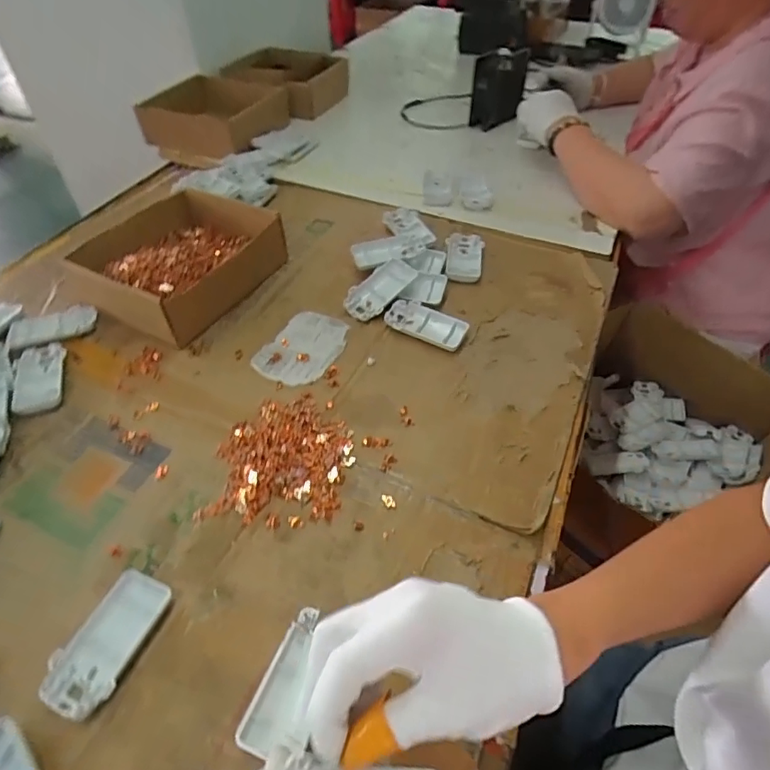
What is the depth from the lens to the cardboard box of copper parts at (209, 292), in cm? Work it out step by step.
Opposite edges: (112, 317), (248, 204)
Actual size across the line of sight ≈ 22.6 cm
Size in the image = √((248 − 112)² + (317 − 204)²) = 177 px
Focal length ≈ 520 px
Depth = focal length × actual size / size in the image = 520 × 22.6 / 177 = 66.4 cm
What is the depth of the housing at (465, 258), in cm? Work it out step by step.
Opposite edges: (464, 234), (465, 283)
Actual size across the line of sight ≈ 6.8 cm
Size in the image = √((465 − 464)² + (283 − 234)²) = 49 px
Depth = focal length × actual size / size in the image = 520 × 6.8 / 49 = 72.2 cm
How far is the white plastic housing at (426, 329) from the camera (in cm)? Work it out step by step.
Opposite edges: (387, 310), (464, 340)
Actual size across the line of sight ≈ 9.9 cm
Size in the image = √((464 − 387)² + (340 − 310)²) = 83 px
Depth = focal length × actual size / size in the image = 520 × 9.9 / 83 = 62.0 cm
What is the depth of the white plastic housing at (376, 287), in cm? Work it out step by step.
Opposite edges: (350, 316), (405, 261)
Actual size across the line of sight ≈ 9.6 cm
Size in the image = √((405 − 350)² + (316 − 261)²) = 78 px
Depth = focal length × actual size / size in the image = 520 × 9.6 / 78 = 64.0 cm
